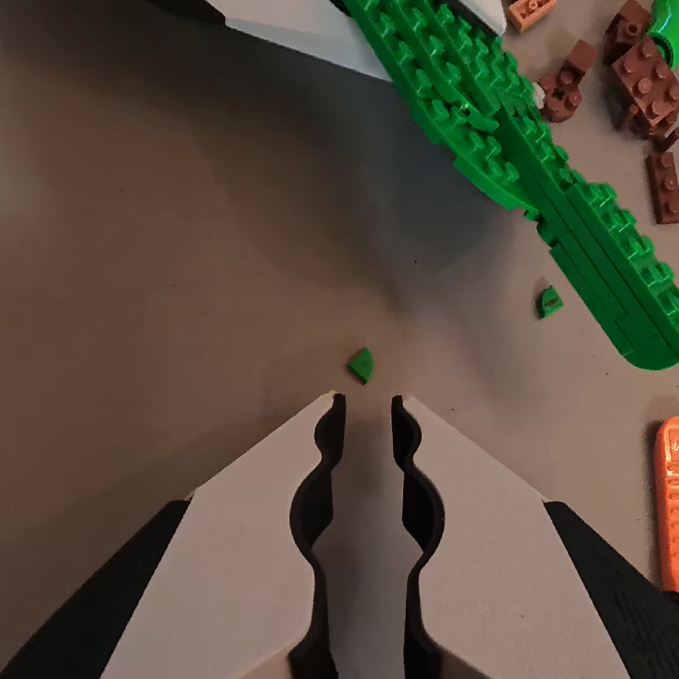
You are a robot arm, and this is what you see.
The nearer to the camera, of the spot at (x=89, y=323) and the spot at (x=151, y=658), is the spot at (x=151, y=658).
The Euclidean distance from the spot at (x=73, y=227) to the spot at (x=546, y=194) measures 13.7 cm.
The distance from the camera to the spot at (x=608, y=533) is 15.8 cm.
